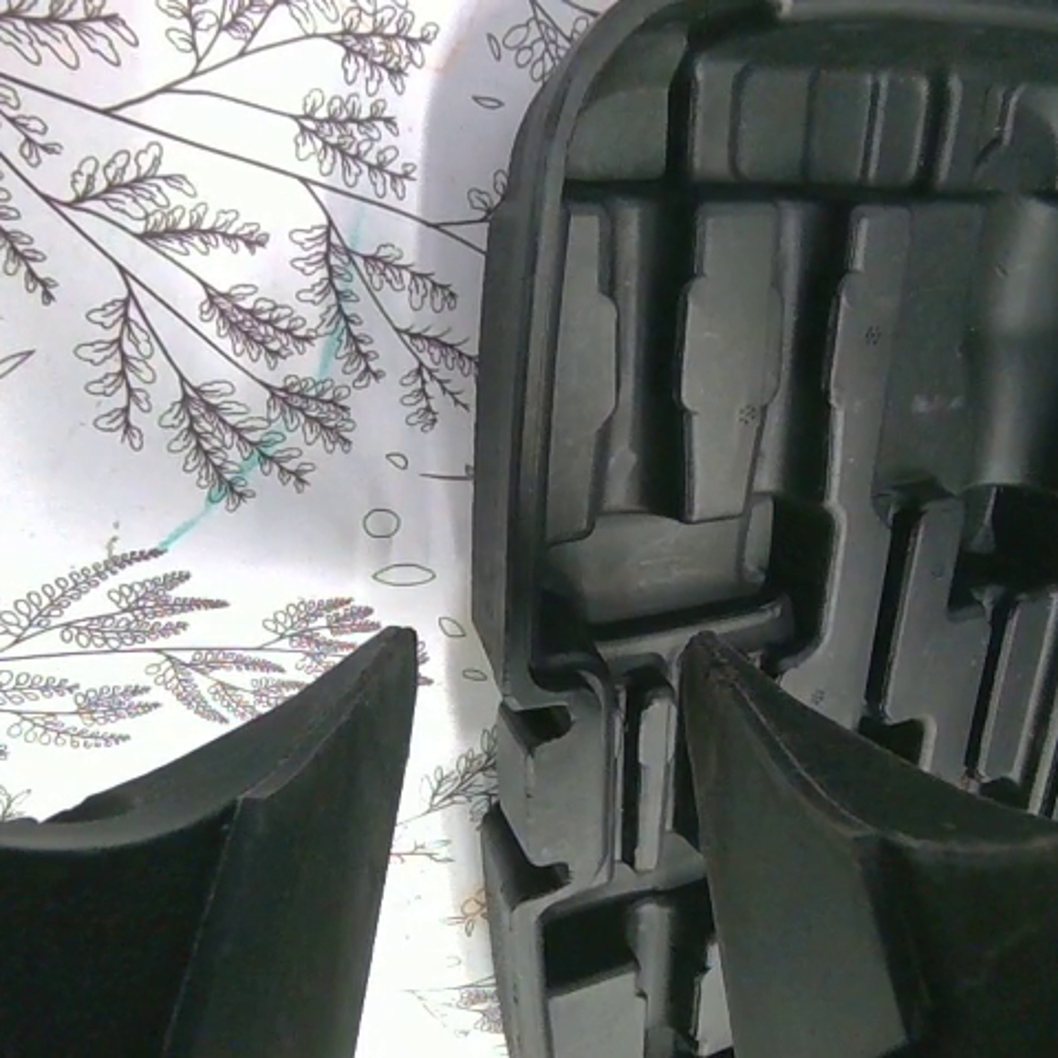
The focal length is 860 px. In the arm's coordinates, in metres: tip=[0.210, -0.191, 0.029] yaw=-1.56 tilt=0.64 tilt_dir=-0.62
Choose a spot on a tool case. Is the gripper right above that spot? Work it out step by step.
Tool case: at (873, 375)
Spot straight below the gripper: (545, 647)
Gap right in the picture ~ 0.061 m
Gap up in the picture ~ 0.043 m
Picture right, in the arm's axes = (cos(yaw), sin(yaw)) = (cos(-1.56), sin(-1.56)) = (0.011, -1.000)
Picture up, in the arm's axes = (-sin(yaw), cos(yaw)) = (1.000, 0.011)
Move = gap right * picture right + gap up * picture up = 0.061 * (0.011, -1.000) + 0.043 * (1.000, 0.011) = (0.044, -0.061) m
New position = tip + move = (0.210, -0.191) + (0.044, -0.061) = (0.254, -0.252) m
Distance to move = sqrt(0.044**2 + (-0.061)**2) = 0.075 m
Lined up (within 0.02 m)? 0.075 >= 0.02, so no
